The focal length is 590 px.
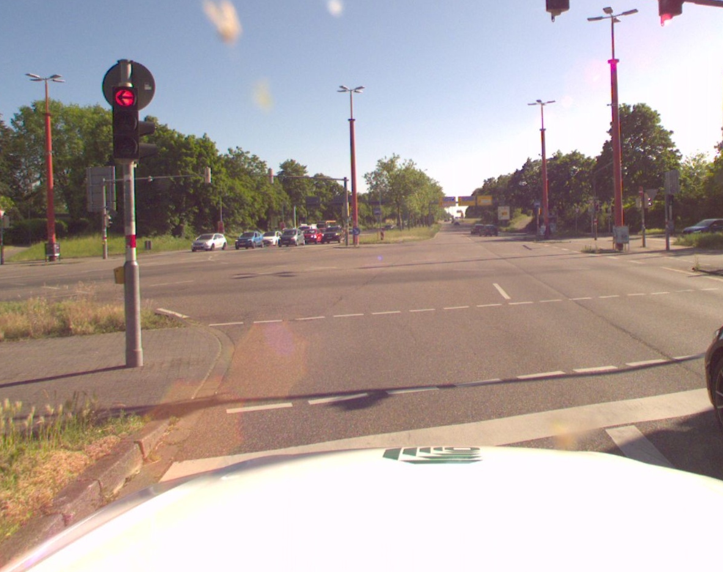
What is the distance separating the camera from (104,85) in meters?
7.09

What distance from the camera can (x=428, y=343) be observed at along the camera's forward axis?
8.02 metres

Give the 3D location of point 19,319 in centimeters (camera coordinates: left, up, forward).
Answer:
(536, -46, 1020)

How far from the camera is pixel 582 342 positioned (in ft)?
24.9

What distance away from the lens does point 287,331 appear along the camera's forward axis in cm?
932

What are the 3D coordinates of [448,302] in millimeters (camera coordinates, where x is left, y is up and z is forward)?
(-1825, -316, 12012)

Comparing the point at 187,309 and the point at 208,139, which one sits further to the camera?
the point at 208,139

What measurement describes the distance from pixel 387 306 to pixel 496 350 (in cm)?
442

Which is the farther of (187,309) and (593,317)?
(187,309)

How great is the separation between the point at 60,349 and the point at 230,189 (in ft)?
238

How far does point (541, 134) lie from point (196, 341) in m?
49.5

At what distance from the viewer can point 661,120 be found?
62.6 m

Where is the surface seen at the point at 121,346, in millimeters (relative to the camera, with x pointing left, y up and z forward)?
(3219, -777, 8668)

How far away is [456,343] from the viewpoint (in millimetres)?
7883

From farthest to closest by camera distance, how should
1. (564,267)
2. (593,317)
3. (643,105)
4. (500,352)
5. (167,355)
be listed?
(643,105)
(564,267)
(593,317)
(167,355)
(500,352)

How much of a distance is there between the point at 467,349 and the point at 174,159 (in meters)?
64.3

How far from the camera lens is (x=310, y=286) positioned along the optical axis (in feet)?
51.5

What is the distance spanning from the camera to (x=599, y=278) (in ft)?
51.4

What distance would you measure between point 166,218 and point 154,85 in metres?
61.9

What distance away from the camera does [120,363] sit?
7360mm

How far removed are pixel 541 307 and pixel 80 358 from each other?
7399 millimetres

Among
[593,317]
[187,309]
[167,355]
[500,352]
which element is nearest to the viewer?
[500,352]

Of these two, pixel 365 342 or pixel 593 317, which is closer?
pixel 365 342
